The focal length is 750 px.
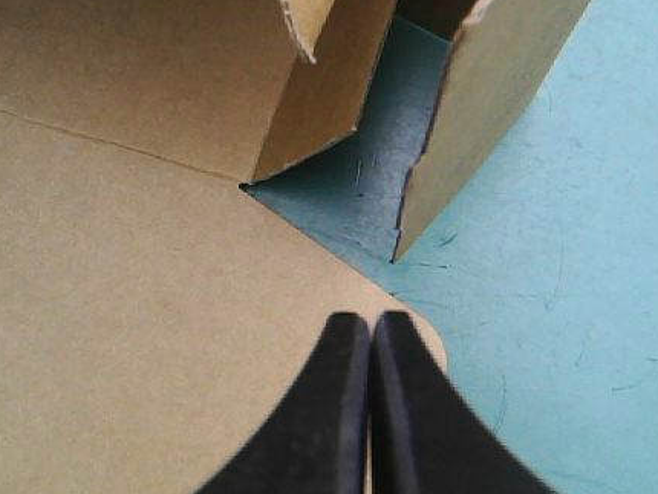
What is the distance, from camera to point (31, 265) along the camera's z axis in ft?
0.992

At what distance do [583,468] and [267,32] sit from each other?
21.1cm

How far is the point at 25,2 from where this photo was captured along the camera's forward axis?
319 mm

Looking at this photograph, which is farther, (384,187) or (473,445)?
(384,187)

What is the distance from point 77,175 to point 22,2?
0.267ft

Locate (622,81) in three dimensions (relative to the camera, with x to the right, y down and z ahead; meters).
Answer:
(0.122, -0.069, 0.307)

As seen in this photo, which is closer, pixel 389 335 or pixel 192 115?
pixel 389 335

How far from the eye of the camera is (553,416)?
0.288 meters

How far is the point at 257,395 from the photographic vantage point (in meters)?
0.291

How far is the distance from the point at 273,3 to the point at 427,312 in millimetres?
145

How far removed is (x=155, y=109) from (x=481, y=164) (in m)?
0.135

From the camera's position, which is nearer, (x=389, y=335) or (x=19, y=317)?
(x=389, y=335)

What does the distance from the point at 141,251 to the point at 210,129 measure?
56mm

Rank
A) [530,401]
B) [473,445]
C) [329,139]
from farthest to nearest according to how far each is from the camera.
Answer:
[530,401] > [329,139] > [473,445]

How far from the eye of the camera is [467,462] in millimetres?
80

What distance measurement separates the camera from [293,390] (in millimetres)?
96

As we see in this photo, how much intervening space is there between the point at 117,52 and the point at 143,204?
6.7cm

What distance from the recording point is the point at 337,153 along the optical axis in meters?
0.306

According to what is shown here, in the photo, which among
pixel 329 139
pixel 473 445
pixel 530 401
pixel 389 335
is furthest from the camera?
pixel 530 401

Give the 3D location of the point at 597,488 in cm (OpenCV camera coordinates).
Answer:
(9.8, 8.7, 28.4)

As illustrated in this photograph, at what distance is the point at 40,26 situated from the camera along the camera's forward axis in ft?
1.042

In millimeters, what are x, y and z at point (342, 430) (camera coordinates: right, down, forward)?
(2, 20, 86)

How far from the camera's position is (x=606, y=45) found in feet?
1.015
